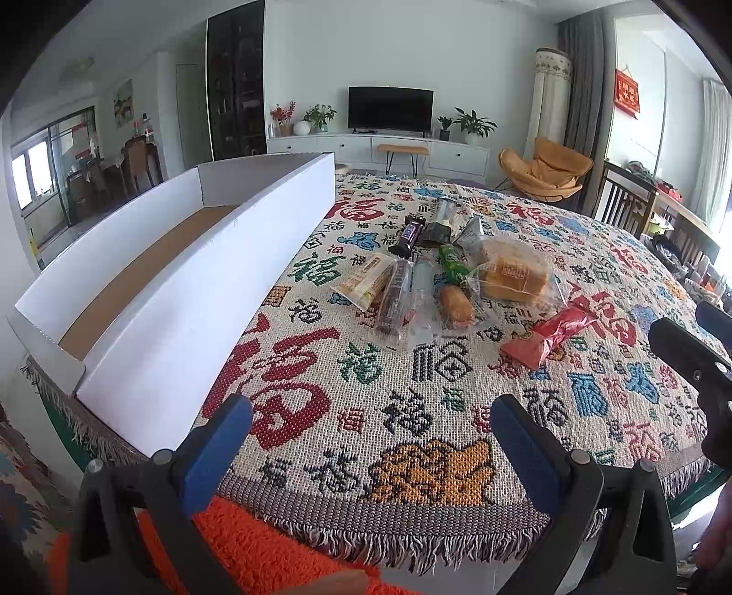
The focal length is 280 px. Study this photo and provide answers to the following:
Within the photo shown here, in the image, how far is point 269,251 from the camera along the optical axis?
275 mm

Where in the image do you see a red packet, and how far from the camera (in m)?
(551,337), 0.216 m

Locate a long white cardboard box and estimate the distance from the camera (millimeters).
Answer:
(206,284), 180 millimeters

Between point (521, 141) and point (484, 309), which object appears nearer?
point (484, 309)

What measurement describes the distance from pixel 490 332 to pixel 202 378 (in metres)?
0.256

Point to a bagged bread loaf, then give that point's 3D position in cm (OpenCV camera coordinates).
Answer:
[513, 273], at (14.3, -4.2, 25.5)

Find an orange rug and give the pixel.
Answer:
(256, 554)

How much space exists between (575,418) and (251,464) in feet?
0.825

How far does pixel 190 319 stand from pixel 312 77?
3.276 m

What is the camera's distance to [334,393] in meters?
0.204

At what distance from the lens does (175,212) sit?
0.421 metres

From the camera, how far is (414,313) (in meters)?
0.251

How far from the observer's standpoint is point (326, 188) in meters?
0.427

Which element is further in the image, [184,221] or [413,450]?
[184,221]

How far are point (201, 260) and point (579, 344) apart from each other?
354 millimetres

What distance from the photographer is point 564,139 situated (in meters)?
1.862

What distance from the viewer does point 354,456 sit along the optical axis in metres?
0.168

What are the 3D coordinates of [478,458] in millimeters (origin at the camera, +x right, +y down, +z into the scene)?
(73, 98, 164)

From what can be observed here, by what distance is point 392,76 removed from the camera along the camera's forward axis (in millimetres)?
2100

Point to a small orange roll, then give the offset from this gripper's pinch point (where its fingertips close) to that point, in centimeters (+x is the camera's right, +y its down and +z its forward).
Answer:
(455, 305), offset (7.9, -4.4, 12.1)

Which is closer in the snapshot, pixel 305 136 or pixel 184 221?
pixel 184 221

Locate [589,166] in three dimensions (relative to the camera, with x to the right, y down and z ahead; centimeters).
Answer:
(183.2, -124.3, 157.1)

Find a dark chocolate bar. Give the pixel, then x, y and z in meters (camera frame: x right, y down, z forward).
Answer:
[407,236], at (0.050, -0.104, 0.361)
